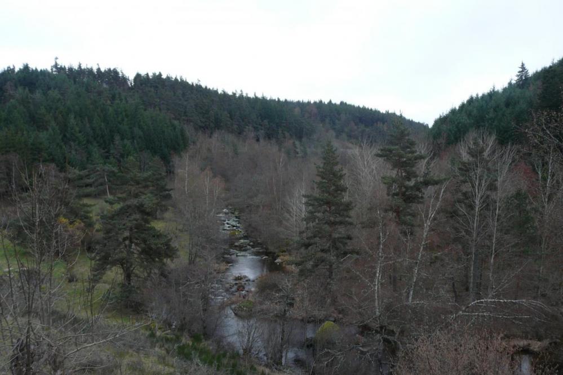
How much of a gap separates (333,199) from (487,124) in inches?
1273

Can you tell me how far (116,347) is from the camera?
37.1 ft

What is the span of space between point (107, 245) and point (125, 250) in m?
0.95

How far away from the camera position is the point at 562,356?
14.5m

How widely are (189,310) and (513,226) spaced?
691 inches

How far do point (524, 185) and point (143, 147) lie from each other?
180ft

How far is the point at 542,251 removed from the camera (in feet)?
54.2

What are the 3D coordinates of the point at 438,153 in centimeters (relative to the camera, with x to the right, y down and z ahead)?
(2166, -470, 4647)

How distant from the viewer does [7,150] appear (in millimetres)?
35500

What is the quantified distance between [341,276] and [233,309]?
279 inches

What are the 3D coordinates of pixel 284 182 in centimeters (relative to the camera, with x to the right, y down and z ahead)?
(38, -71, 4491)

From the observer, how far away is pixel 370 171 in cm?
3506

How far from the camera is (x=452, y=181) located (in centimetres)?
2419

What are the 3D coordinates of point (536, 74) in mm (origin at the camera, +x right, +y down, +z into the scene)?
(43405, -19307, 57344)

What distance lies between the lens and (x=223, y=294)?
23453 millimetres

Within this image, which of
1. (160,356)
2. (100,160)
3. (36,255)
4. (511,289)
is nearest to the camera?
(36,255)

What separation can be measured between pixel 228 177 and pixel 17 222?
42856mm

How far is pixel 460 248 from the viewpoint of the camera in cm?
2003

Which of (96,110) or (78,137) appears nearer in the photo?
(78,137)

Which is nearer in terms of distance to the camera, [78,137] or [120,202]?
[120,202]

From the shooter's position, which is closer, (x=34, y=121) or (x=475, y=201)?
(x=475, y=201)

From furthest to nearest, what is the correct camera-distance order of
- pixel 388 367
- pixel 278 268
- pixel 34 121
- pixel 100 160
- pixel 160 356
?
pixel 34 121, pixel 100 160, pixel 278 268, pixel 388 367, pixel 160 356

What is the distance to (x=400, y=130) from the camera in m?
19.5
